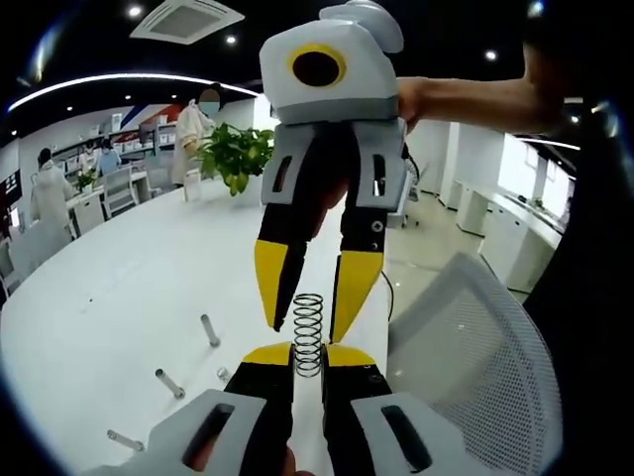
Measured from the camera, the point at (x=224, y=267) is 42.7 centimetres away.
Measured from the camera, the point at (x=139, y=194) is 221.3 centimetres away.
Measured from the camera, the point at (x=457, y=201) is 380.0 centimetres away.
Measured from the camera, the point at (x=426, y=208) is 382.3 centimetres away.
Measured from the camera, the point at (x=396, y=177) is 9.8 centimetres away.
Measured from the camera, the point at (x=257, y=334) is 28.6 centimetres away.
